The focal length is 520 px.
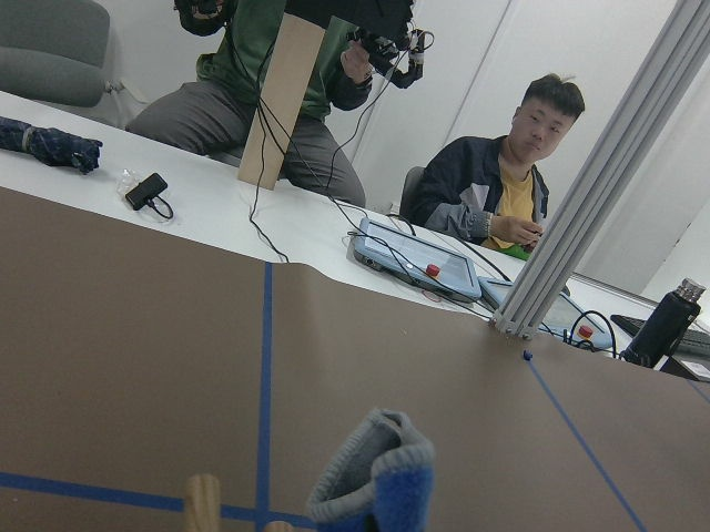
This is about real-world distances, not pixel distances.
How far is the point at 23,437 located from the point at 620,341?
4.277ft

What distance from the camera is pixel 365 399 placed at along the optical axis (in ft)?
1.767

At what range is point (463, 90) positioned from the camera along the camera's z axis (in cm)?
247.8

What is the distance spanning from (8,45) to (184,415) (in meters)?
2.038

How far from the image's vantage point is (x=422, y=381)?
23.96 inches

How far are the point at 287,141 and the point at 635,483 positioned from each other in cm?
97.8

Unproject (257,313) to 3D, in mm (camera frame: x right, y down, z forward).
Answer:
(-114, 51, 603)

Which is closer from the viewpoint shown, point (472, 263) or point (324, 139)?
point (472, 263)

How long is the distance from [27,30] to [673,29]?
6.933 feet

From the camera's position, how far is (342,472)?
0.211 m

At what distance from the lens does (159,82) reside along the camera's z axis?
2.242 metres

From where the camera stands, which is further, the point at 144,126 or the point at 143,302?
the point at 144,126

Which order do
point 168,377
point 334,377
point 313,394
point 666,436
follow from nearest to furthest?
point 168,377, point 313,394, point 334,377, point 666,436

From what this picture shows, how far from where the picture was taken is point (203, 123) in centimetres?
140.3

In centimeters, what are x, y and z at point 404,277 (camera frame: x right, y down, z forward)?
(10.4, 1.8, 109.9)

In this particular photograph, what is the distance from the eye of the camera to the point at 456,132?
2.563 m

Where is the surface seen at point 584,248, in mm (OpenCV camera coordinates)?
(331, -29, 748)

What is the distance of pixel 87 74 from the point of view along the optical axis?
2.041m

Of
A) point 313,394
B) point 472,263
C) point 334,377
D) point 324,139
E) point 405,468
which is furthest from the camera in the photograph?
point 324,139

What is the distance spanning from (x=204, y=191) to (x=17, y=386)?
78.6cm

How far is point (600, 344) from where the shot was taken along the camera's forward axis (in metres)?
1.137

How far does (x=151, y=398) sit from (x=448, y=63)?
2328mm

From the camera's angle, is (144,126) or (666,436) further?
(144,126)
